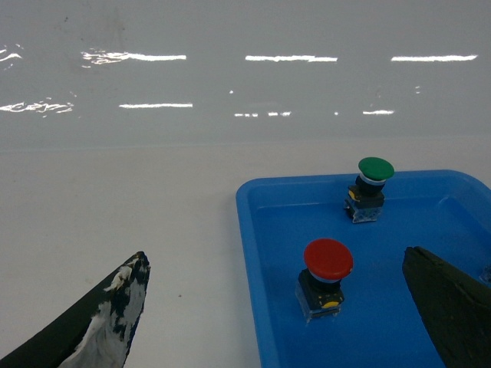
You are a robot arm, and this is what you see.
Compared with the spot now at the image centre, does the green button near (x=377, y=169) slip out of the picture later or earlier when the camera turns left?
Answer:
Earlier.
Suppose a hand presses on the camera-view left side of the green button near (x=377, y=169) and shoves it sideways; will the green button near (x=377, y=169) go away from the gripper or toward the gripper?
Answer:
Away from the gripper.
